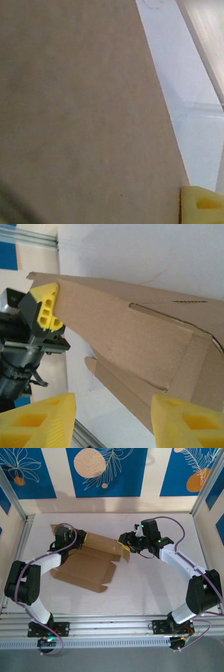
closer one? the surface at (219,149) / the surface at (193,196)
the surface at (193,196)

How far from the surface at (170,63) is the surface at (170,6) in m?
approximately 0.077m

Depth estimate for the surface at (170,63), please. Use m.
approximately 0.490m

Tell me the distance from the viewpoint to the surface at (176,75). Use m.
approximately 0.516m

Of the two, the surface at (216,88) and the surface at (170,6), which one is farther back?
the surface at (216,88)

